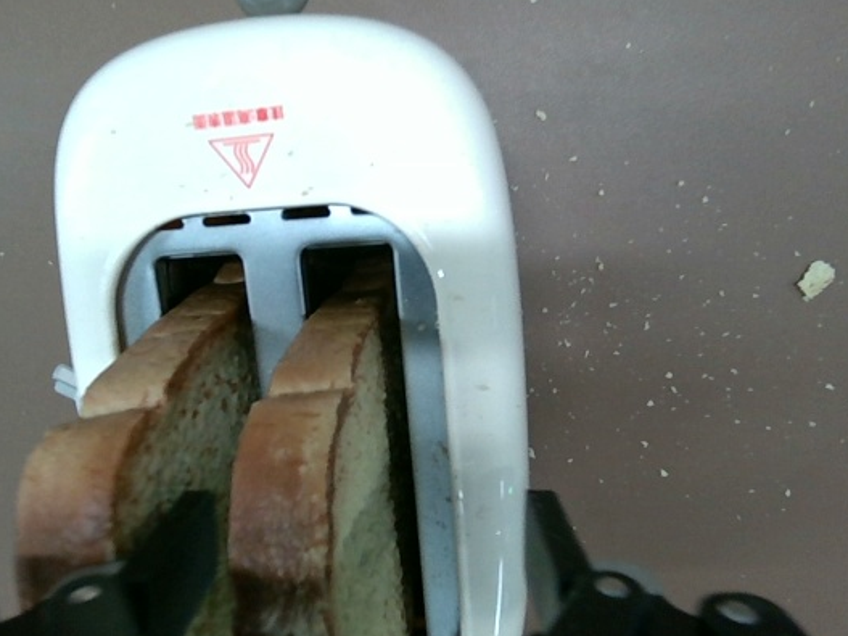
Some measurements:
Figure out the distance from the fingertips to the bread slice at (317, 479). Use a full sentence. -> The Euclidean distance from the gripper fingertips to the bread slice at (317, 479) is 5.1 cm.
